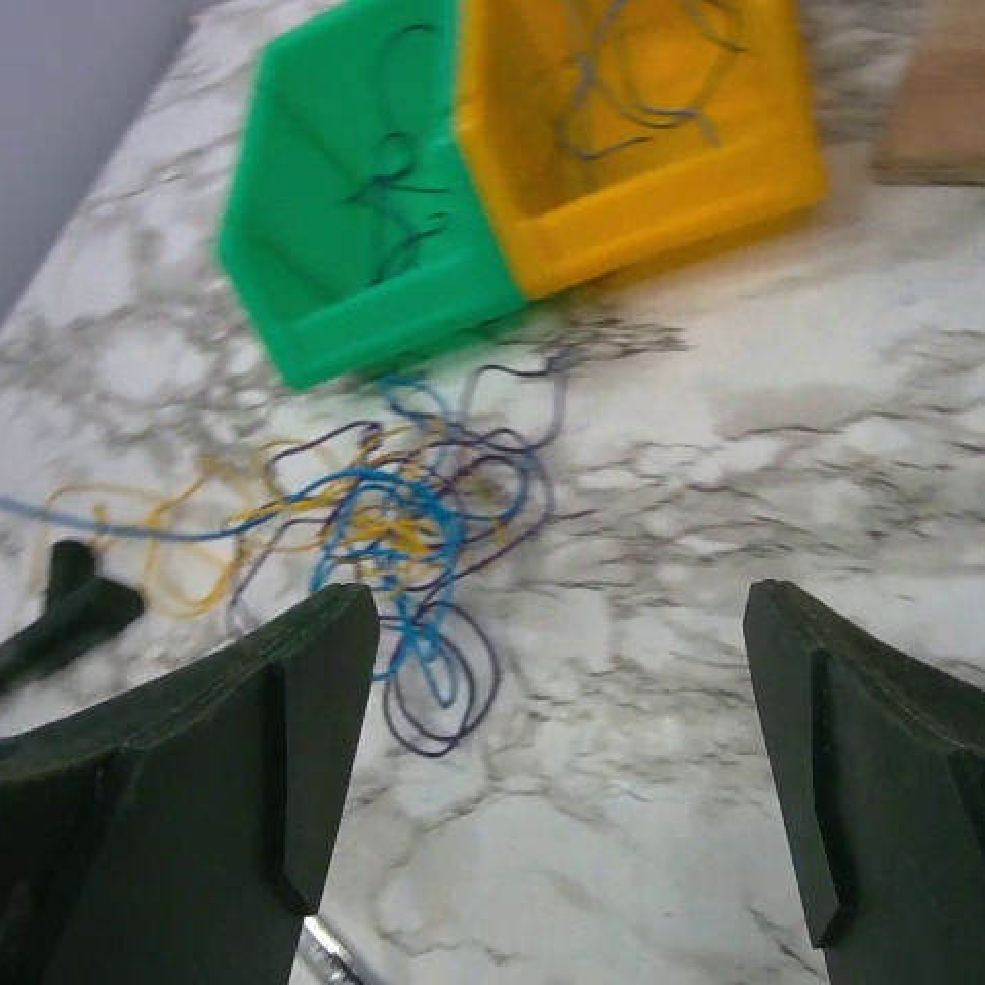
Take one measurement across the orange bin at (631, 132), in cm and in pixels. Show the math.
True size: about 12.5 cm
Opposite edges: (463, 155), (810, 98)
Size in the image = sqrt((810 - 463)^2 + (155 - 98)^2) = 352 px
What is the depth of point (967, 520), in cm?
23.9
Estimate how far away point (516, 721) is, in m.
0.273
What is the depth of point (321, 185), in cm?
40.1
